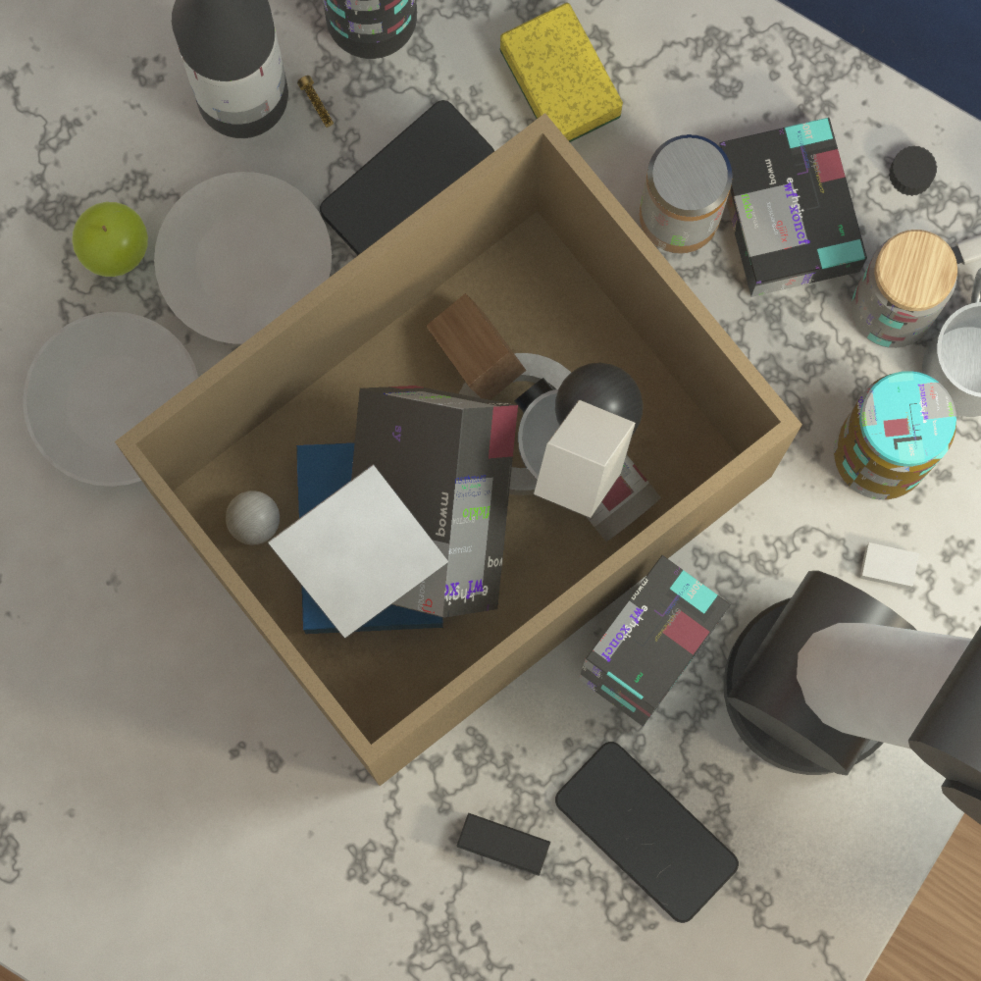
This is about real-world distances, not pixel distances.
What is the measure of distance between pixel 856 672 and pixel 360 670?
0.444 metres

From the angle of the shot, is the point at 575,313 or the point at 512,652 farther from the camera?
the point at 575,313

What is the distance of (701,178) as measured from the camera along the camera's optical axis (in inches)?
85.33

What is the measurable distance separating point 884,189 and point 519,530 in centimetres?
41.2

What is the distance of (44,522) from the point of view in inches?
88.36

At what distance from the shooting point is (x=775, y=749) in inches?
85.82

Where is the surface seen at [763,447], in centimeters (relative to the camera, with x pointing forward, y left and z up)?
(203.2, -19.8, 3.1)

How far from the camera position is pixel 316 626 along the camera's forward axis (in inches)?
86.48

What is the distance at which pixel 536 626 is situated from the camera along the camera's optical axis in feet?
6.593

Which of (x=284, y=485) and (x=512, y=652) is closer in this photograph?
(x=512, y=652)

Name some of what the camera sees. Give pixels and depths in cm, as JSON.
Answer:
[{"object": "box", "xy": [584, 458], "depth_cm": 202.6}, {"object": "can", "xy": [685, 193], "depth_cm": 216.5}]

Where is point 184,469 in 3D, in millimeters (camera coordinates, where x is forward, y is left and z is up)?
(2210, 241, 17)

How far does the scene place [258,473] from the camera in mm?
2248

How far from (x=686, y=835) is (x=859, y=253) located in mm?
483

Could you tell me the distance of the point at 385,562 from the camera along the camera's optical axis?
207.2 cm

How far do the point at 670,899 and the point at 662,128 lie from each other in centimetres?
62.8

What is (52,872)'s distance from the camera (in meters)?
2.197

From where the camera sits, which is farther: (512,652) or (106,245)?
(106,245)
